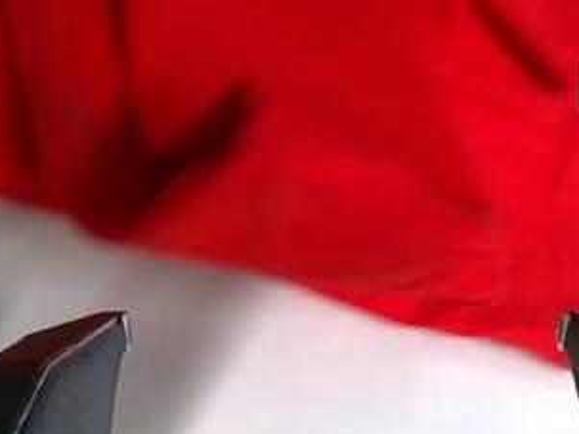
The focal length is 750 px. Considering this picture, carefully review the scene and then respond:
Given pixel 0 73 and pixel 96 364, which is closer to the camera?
pixel 96 364

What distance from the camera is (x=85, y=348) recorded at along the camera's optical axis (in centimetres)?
8.5

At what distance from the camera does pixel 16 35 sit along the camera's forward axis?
0.426 ft

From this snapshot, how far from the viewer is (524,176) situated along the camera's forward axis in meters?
0.21

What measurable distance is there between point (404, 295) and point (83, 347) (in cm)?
9.2

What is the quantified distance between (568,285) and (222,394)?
113 millimetres

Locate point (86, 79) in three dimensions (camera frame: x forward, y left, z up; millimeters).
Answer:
(130, 35, 23)

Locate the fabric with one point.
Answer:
(213, 67)

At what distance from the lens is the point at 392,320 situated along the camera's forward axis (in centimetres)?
16.8

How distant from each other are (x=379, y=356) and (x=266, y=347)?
3.0cm

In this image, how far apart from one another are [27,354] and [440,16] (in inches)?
6.21

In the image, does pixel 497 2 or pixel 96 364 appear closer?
pixel 96 364

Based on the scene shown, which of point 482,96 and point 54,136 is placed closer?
point 54,136

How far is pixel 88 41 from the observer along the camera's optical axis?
13.2 centimetres

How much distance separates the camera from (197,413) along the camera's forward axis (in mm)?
135

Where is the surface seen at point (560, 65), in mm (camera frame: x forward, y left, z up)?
(236, -85, 47)

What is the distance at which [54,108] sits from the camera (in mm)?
128

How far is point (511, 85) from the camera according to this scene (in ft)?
0.73
